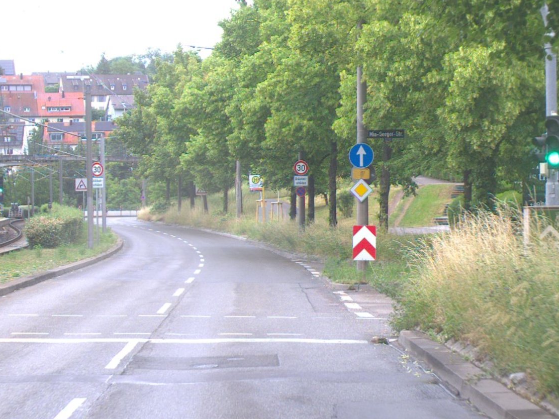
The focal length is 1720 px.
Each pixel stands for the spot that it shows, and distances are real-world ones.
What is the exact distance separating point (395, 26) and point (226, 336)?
15846mm

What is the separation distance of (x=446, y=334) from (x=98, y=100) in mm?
43072

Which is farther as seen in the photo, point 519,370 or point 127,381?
point 127,381

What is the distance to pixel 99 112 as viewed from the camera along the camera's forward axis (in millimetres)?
62440

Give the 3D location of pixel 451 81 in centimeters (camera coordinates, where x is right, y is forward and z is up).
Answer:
(370, 3712, 273)

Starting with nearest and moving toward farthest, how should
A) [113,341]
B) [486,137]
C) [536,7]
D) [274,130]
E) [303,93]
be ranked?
[536,7] < [113,341] < [486,137] < [303,93] < [274,130]

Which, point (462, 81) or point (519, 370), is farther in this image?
point (462, 81)

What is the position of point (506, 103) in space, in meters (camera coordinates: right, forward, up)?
(4.77, 36.15, 2.20)

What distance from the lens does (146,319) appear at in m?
27.1

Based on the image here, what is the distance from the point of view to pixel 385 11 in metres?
38.8

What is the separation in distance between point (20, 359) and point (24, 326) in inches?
228

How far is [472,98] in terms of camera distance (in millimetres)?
35773

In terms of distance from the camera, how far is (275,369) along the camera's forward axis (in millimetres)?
18231

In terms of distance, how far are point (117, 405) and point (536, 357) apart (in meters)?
3.93

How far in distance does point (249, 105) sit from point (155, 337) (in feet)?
151

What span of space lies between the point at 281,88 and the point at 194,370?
135ft

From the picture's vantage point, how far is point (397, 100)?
3778 cm

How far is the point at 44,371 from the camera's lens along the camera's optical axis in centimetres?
1817

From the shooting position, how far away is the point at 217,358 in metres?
20.0

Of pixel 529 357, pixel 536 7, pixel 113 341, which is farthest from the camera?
pixel 113 341

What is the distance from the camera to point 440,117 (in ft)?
136

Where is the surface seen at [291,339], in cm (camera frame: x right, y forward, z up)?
(16, 2335, -175)

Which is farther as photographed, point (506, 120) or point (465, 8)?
point (506, 120)
